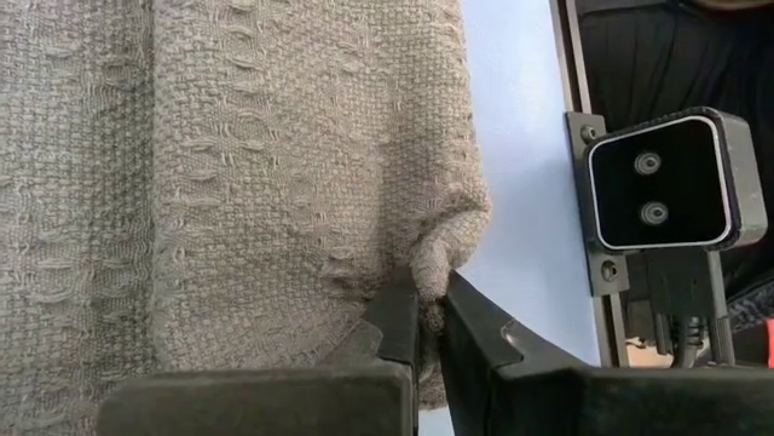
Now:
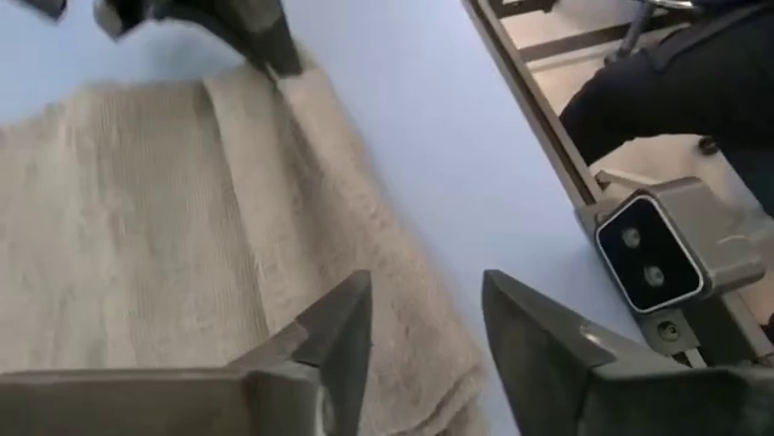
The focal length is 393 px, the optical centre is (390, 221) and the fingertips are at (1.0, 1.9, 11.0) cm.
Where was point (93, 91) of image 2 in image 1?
out of view
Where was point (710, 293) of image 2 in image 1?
[728, 248]
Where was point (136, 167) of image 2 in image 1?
out of view
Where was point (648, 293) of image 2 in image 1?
[630, 229]
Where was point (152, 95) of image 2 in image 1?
out of view
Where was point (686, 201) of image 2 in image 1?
[738, 138]
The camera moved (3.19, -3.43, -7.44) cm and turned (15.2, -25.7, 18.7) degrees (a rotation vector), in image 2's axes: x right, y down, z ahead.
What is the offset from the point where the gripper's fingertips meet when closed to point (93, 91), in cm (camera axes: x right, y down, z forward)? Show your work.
Same point in image 1: out of view, so can't triangulate
Depth ≈ 24.3 cm
Right of the camera ≈ -18.6 cm
Down from the camera ≈ -8.1 cm
Offset = (right, down, depth) − fingertips = (-18.6, -8.1, 24.3) − (1.0, 1.9, 11.0) = (-19.6, -10.0, 13.3) cm
Would closing now pinch that exact spot? no
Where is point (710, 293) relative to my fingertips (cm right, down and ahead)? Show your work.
Same point in image 1: (728, 248)
Lens distortion: small
With the camera's turn undone = (728, 248) rotated by (-15.2, 25.7, -18.7) degrees = (1305, 167)
Parallax in x = 1305 − 710 = 595 px
Pixels from centre = 1305 − 390 = 915 px
Depth = (focal length × move right − pixels from centre × move ahead) ÷ parallax = (393 × 3.19 − 915 × (-7.44)) ÷ 595 = (1253.67 − (-6807.6)) ÷ 595 = 8061.27 ÷ 595 = 13.5 cm
Right of the camera ≈ 11.2 cm
Down from the camera ≈ 2.5 cm
Offset = (right, down, depth) − fingertips = (11.2, 2.5, 13.5) − (1.0, 1.9, 11.0) = (10.2, 0.6, 2.5) cm
Would closing now pinch that exact spot? no
